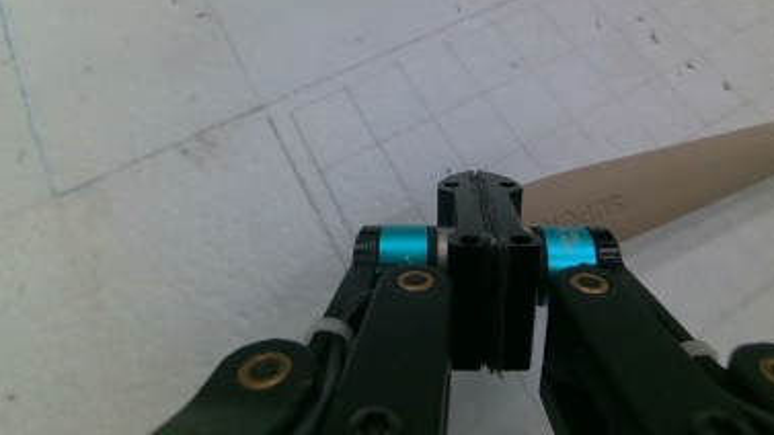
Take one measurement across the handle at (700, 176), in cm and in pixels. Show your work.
True span ≈ 1.9 cm
Edges: (692, 143), (708, 204)
Span in pixels = √((708 - 692)² + (204 - 143)²) = 63 px
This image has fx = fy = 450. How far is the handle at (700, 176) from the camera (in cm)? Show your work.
Distance from the camera = focal length × true span / span in pixels = 450 × 1.9 / 63 = 13.6 cm
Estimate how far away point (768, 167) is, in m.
0.137
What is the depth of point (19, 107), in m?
0.143
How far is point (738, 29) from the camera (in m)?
0.167
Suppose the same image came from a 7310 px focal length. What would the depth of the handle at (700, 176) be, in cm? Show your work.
Distance from the camera = focal length × true span / span in pixels = 7310 × 1.9 / 63 = 220.5 cm
